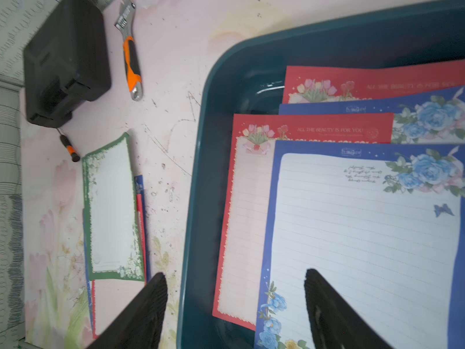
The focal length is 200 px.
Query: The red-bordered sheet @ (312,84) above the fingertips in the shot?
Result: yes
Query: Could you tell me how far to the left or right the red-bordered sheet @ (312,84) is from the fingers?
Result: 8.7 cm right
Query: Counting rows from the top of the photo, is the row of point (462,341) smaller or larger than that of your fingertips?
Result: larger
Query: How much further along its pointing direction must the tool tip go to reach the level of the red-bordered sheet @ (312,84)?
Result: 17.5 cm
